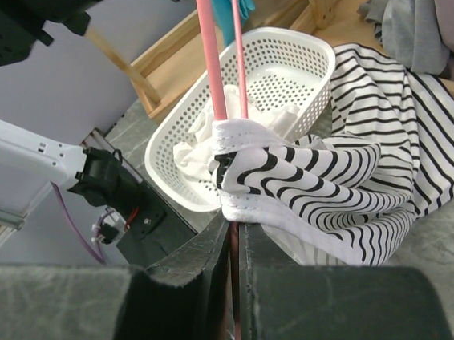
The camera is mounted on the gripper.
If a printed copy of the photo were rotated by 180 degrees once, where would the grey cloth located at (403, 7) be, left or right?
left
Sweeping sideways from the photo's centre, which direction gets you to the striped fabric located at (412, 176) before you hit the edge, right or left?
right
